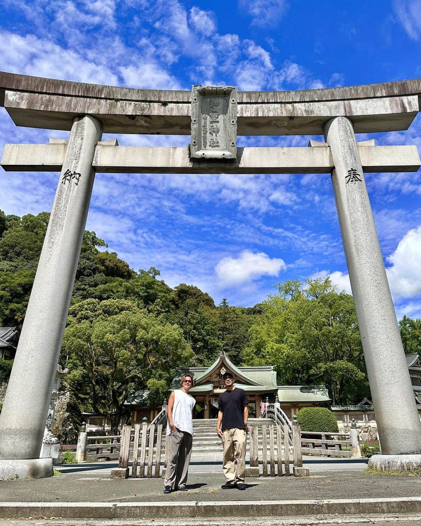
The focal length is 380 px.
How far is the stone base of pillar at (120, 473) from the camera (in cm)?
604.7
